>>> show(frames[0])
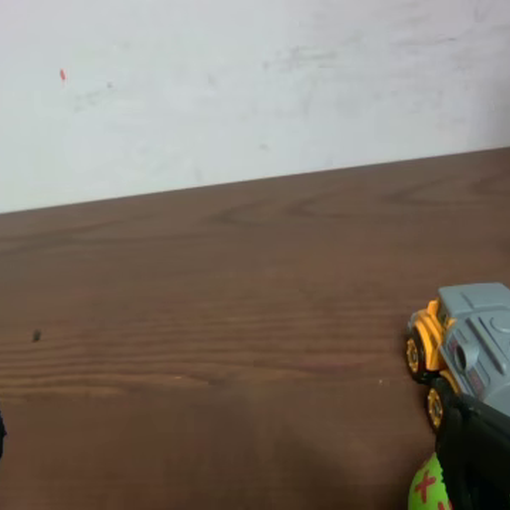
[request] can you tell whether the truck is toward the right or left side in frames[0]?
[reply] right
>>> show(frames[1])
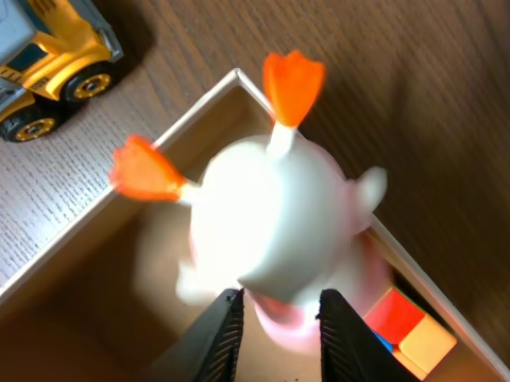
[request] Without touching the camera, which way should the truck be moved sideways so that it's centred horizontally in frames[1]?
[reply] right
